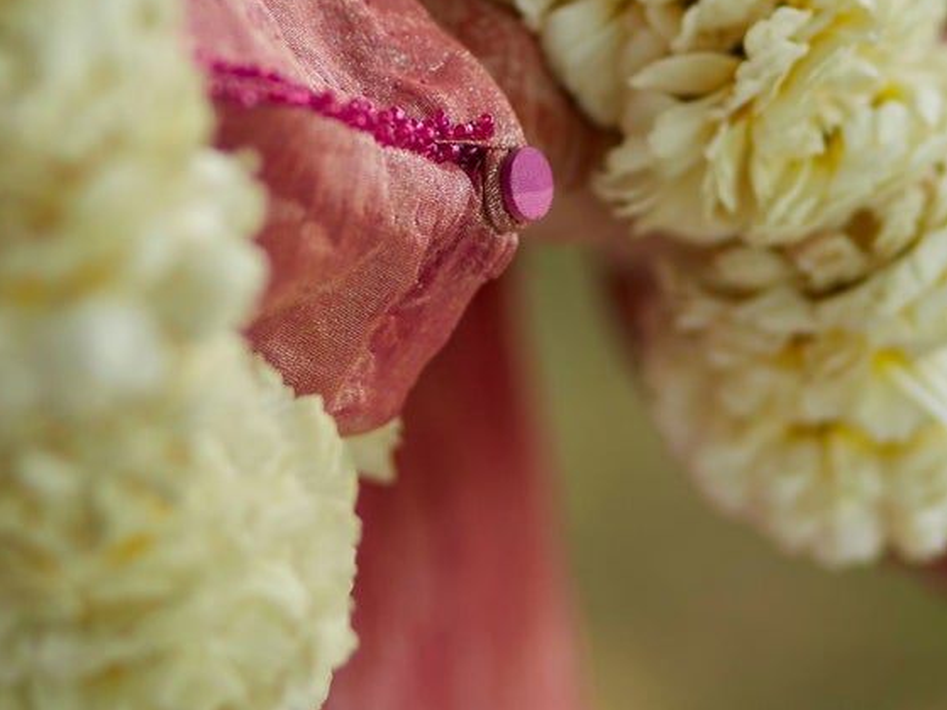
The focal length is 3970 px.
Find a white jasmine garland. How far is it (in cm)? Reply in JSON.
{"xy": [4, 199], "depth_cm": 35.5}
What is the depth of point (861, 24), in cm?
44.8
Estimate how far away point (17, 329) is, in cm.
35.8
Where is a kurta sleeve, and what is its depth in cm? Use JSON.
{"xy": [336, 175], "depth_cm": 41.0}
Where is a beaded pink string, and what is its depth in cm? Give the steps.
Position in the image: (405, 136)
Opposite edges: (210, 65), (549, 190)
Size in the image = √((549 - 210)² + (190 - 65)²) = 361 px
True size ≈ 3.9 cm
Distance = focal length × true size / size in the image = 3970 × 3.9 / 361 = 42.9 cm
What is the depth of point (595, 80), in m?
0.467
